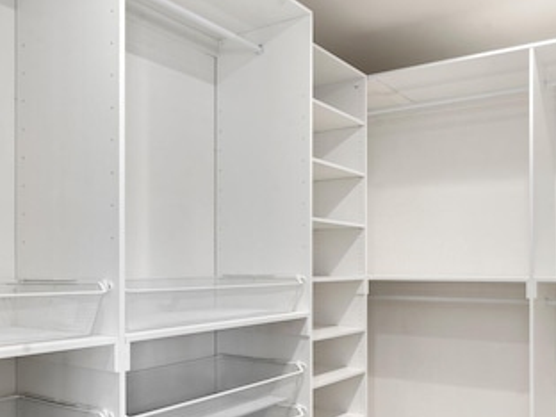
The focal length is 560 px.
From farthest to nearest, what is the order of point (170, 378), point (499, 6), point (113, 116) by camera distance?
point (499, 6) > point (170, 378) > point (113, 116)

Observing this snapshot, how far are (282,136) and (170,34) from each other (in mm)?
625

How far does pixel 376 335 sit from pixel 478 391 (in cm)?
77

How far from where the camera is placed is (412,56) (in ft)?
12.0

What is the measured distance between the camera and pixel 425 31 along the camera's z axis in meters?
3.29

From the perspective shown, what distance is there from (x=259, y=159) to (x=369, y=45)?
4.61 ft

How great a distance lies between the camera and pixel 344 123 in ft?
10.5

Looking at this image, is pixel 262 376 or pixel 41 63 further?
pixel 262 376

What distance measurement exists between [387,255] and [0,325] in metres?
2.54

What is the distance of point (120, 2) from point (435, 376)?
8.96ft

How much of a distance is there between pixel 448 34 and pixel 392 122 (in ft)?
2.22

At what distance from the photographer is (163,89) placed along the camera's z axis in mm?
2537

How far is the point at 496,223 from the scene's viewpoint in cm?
327

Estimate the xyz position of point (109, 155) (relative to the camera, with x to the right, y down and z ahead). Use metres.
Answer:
(-0.48, -0.15, 1.76)

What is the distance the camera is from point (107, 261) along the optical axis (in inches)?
68.1

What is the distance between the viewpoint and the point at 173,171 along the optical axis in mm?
2548

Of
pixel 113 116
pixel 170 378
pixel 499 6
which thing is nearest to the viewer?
pixel 113 116

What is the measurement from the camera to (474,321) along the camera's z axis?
3.27 meters

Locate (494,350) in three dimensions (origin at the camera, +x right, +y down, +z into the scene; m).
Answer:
(1.31, 0.86, 3.19)

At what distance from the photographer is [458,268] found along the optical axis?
3.38m

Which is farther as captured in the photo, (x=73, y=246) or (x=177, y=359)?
(x=177, y=359)

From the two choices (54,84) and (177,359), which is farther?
(177,359)

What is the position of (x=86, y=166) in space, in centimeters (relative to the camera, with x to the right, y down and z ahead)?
(-56, -12, 182)
